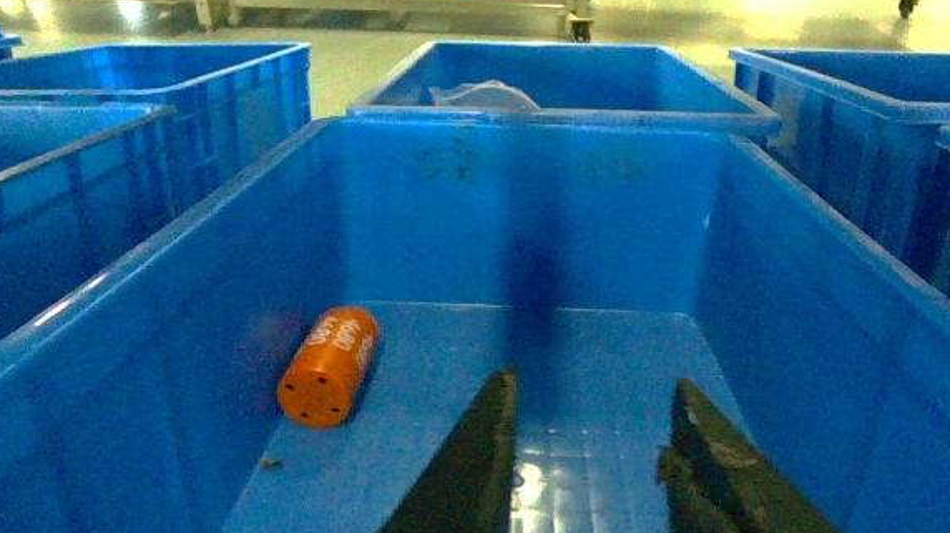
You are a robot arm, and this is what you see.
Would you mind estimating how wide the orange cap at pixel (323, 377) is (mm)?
43 mm
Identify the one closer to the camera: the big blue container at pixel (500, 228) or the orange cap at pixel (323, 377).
the orange cap
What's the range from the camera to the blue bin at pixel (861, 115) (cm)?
59.9 cm
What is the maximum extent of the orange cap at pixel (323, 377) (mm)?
84 mm
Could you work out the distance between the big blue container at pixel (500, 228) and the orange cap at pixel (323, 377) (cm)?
19.3 cm
